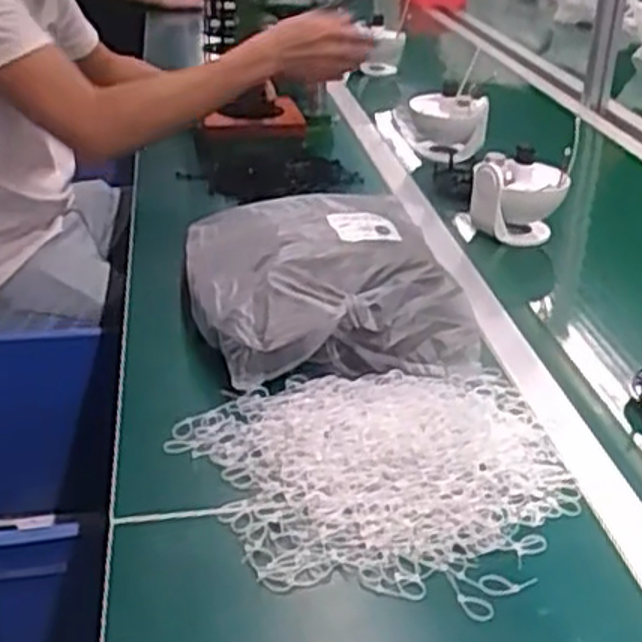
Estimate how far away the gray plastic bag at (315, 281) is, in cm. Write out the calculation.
Edge pixels: (189, 311), (459, 285)
Actual size ≈ 27.5 cm
Apparent size = sqrt((459 - 189)^2 + (311 - 285)^2) = 271 px
Focal length ≈ 910 px
Distance = focal length * actual size / apparent size = 910 * 27.5 / 271 = 92.3 cm
